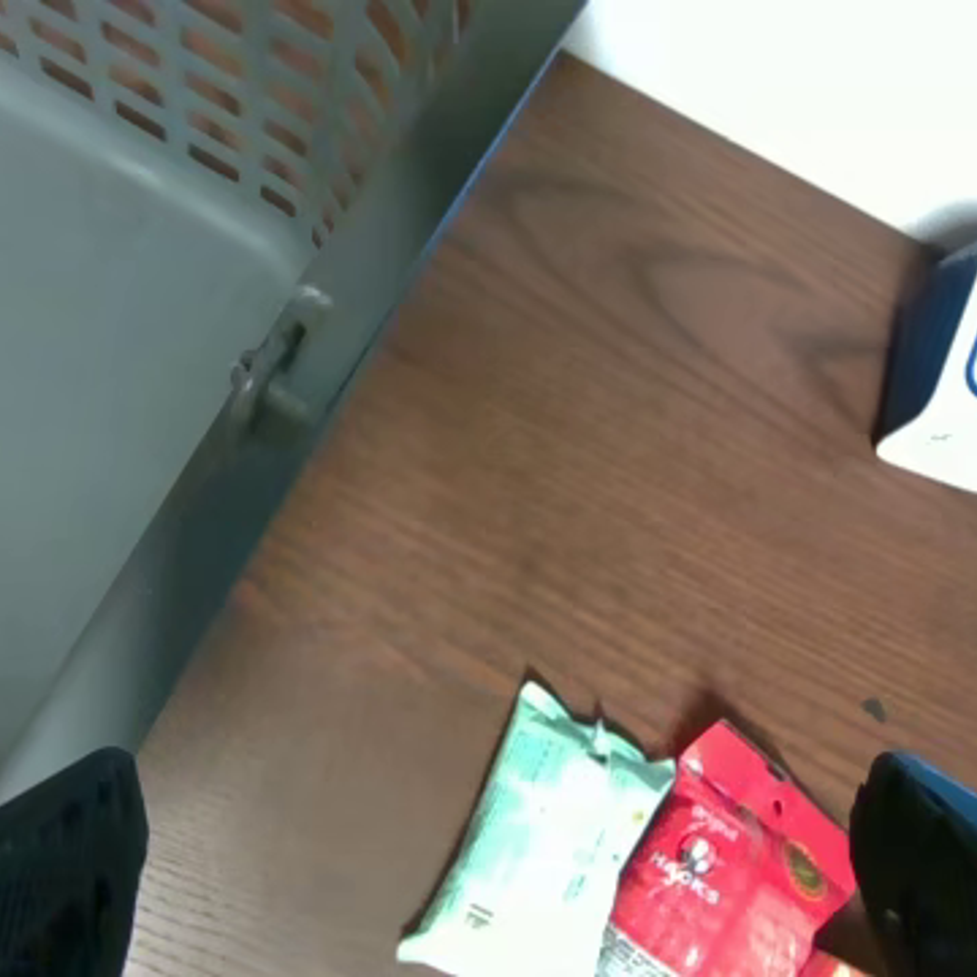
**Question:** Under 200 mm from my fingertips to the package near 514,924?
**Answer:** No

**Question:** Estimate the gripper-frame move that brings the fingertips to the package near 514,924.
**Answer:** 10 mm right, then 264 mm down, then 188 mm forward

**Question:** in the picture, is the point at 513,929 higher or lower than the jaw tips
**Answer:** Lower

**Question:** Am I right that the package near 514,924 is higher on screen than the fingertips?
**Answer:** No

